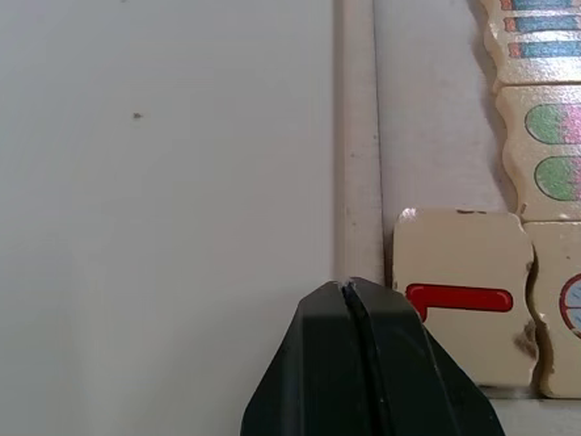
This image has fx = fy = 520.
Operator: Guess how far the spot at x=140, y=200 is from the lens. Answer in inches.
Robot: About 4.8 in.
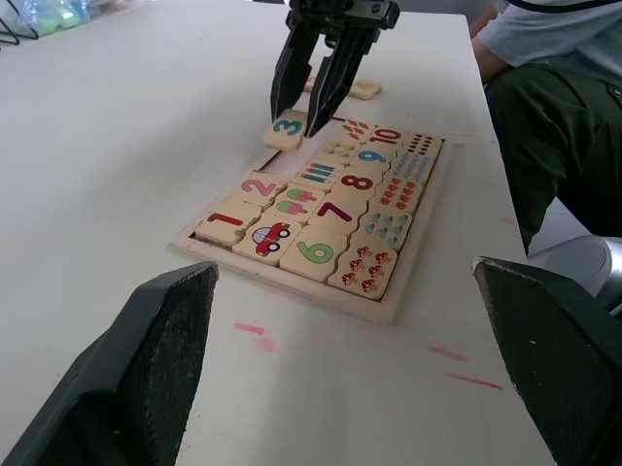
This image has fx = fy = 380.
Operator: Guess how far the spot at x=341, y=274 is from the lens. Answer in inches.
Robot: About 7.8 in.
